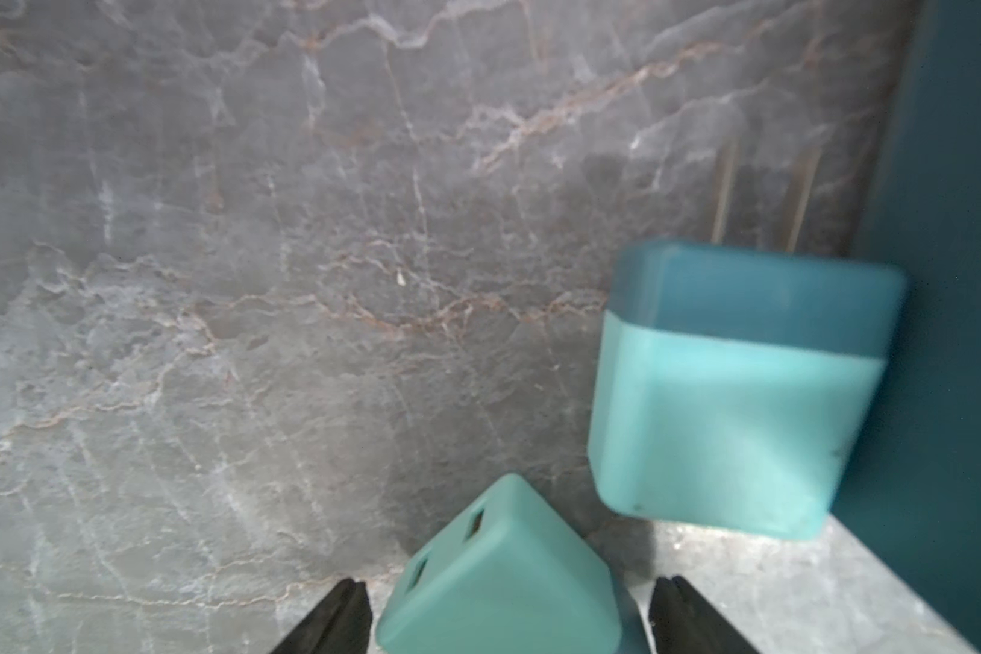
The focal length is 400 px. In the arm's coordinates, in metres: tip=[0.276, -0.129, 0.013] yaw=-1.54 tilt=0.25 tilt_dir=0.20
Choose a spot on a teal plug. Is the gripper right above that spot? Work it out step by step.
Teal plug: pixel (511, 628)
Going straight down, the gripper lands at: (509, 595)
Offset right in the image ≈ 0.001 m
Offset up in the image ≈ 0.008 m (measured in the arm's xy plane; from this camera angle, the point appears below the landing spot)
Image right, in the arm's axes = (cos(yaw), sin(yaw)) = (cos(-1.54), sin(-1.54)) = (0.031, -1.000)
Image up, in the arm's axes = (-sin(yaw), cos(yaw)) = (1.000, 0.031)
Move = offset right · image right + offset up · image up = 0.001 · (0.031, -1.000) + 0.008 · (1.000, 0.031) = (0.008, -0.001) m
Target = tip + move = (0.276, -0.129) + (0.008, -0.001) = (0.284, -0.130) m
Length of the move = √(0.008² + (-0.001)²) = 0.008 m
Lined up (within 0.02 m)? 0.008 < 0.02, so yes
